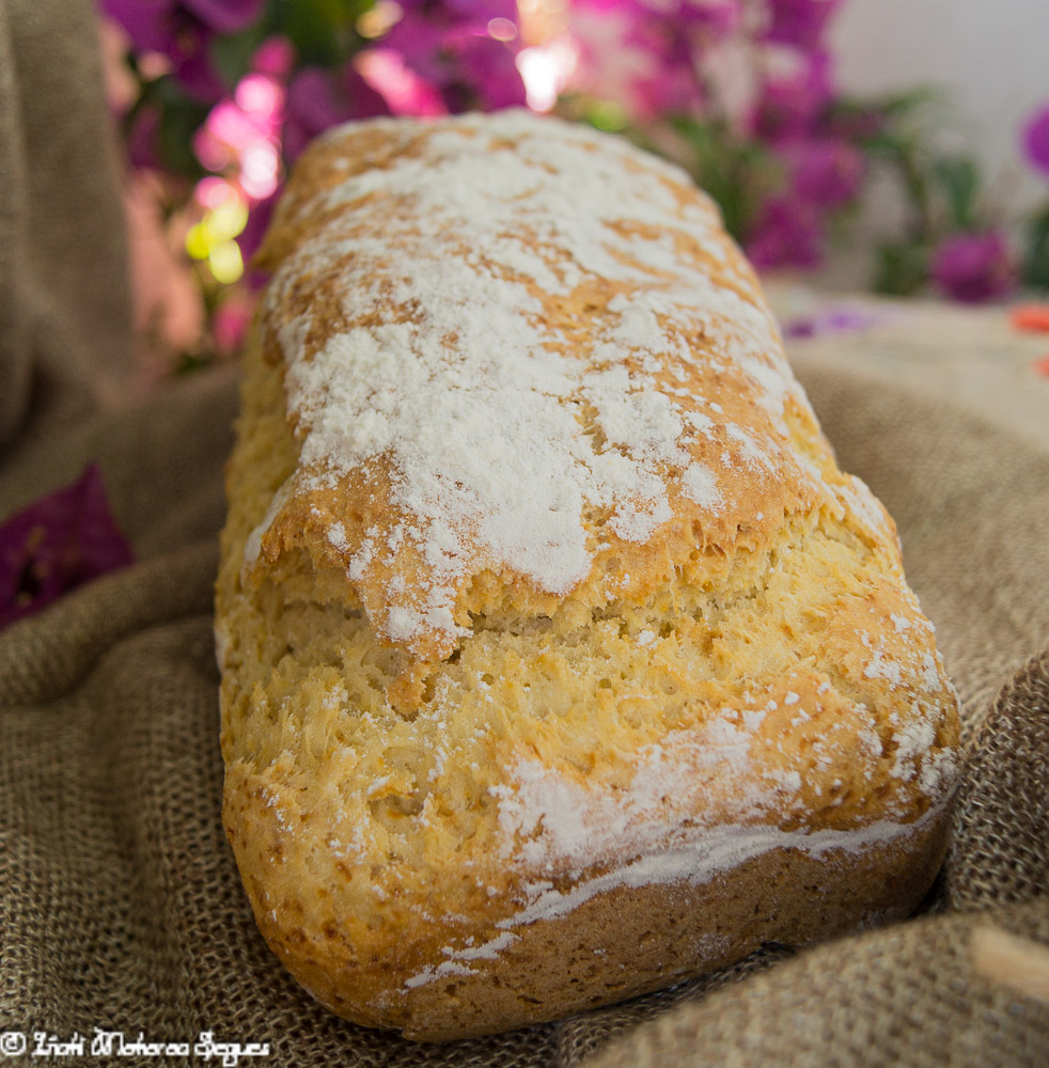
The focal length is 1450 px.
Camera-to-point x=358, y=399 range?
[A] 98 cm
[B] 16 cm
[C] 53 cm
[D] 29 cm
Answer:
D
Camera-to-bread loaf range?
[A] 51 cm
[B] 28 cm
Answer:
B
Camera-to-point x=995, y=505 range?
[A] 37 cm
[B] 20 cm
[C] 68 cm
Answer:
A
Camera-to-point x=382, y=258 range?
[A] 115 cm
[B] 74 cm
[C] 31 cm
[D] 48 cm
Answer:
C
